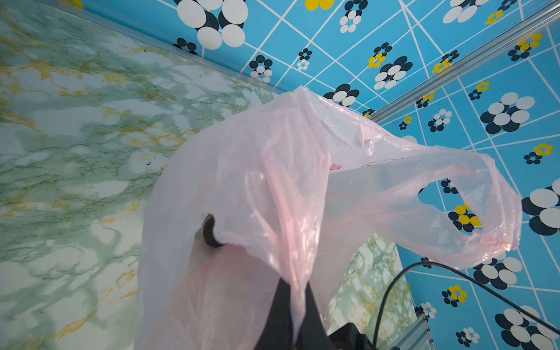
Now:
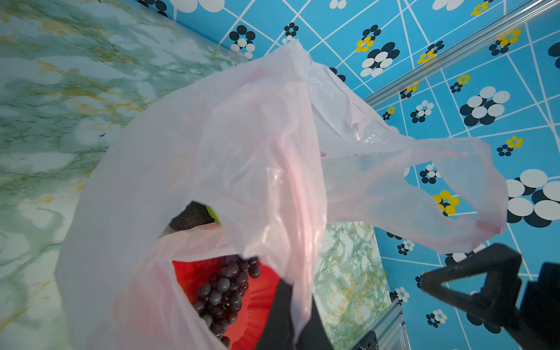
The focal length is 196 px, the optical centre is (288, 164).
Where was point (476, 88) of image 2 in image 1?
[497, 95]
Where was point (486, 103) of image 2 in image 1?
[509, 109]
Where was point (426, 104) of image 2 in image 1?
[444, 112]
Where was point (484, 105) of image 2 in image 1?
[507, 112]
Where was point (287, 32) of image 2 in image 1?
[301, 57]
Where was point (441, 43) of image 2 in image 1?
[455, 52]
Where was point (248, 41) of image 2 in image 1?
[266, 68]
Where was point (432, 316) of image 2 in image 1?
[463, 334]
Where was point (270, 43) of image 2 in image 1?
[286, 67]
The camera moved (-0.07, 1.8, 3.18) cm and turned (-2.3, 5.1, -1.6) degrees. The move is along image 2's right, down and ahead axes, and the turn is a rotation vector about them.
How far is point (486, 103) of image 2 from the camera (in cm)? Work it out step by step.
Match in image 1: (509, 109)
Lens distortion: small
Corrected for the turn = (509, 109) rotated by (2.3, -5.1, 1.6) degrees = (476, 111)
Parallax in x = 476 − 486 = -10 px
Pixels from centre = 476 − 288 = 188 px
Depth = (focal length × move right − pixels from centre × move ahead) / parallax = (196 × (-0.07) − 188 × 3.18) / (-10) = (-13.72 − 597.84) / (-10) = -611.56 / (-10) = 61.2 cm
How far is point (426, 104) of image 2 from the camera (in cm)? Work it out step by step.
Match in image 1: (444, 112)
Lens distortion: small
Corrected for the turn = (444, 112) rotated by (2.3, -5.1, 1.6) degrees = (420, 111)
Parallax in y = 111 − 104 = 7 px, too small to triangulate
Depth ≈ 72.5 cm
